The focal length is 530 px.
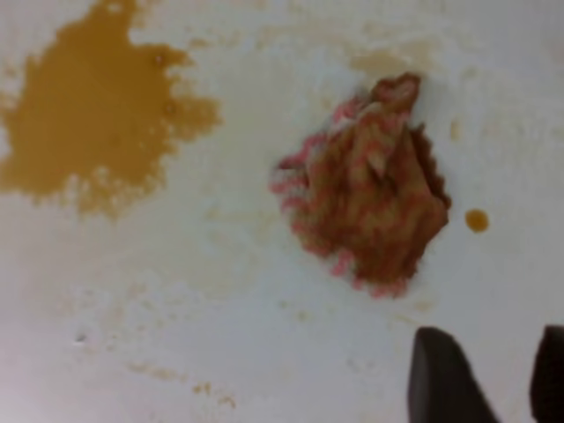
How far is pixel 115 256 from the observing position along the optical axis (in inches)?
12.60

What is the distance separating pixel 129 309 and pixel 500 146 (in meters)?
0.228

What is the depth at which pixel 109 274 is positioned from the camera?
0.320 m

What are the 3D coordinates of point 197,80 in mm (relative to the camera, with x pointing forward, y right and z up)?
(324, -45, 88)

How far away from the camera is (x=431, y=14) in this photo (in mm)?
308

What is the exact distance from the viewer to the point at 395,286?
295mm

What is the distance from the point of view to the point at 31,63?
1.120 feet

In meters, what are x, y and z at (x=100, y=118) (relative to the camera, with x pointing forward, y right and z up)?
(0.330, -0.105, 0.067)

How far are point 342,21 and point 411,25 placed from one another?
0.039m

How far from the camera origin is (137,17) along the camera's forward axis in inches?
13.12

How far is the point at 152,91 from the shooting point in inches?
12.88

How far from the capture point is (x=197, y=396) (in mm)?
305

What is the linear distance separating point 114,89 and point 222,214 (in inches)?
4.11

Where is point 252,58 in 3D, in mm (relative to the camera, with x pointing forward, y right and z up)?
(320, -12, 100)

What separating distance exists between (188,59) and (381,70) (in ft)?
0.378

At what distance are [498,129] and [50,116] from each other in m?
0.265

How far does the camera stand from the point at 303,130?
0.311m

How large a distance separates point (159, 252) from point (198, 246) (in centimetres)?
2.4
